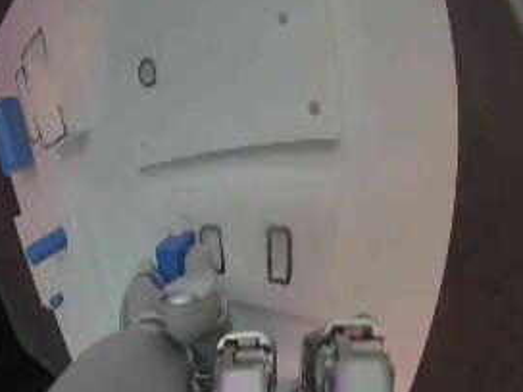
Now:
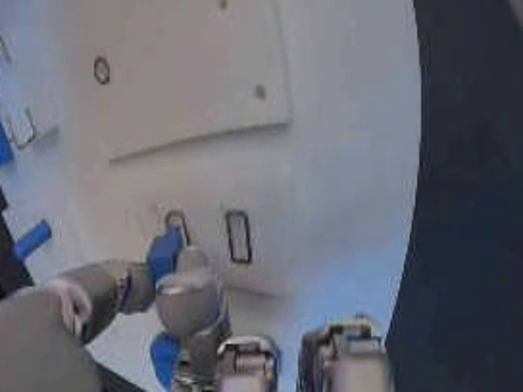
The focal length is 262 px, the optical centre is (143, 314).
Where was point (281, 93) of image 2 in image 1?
[334, 110]
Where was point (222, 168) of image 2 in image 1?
[266, 182]
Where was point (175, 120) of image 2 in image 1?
[223, 128]
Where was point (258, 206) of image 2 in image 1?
[302, 224]
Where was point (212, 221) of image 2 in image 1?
[251, 238]
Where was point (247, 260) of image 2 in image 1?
[285, 280]
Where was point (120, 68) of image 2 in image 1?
[167, 71]
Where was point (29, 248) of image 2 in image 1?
[40, 257]
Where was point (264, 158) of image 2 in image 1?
[310, 175]
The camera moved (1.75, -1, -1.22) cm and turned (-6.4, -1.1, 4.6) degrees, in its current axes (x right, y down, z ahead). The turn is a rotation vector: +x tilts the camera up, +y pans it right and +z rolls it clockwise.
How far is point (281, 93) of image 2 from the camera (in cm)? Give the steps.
In image 1: (334, 110)
Lens distortion: too large to triangulate
Estimated depth ≈ 7.6 cm
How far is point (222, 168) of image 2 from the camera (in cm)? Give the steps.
In image 1: (266, 182)
Lens distortion: too large to triangulate
Estimated depth ≈ 11.2 cm
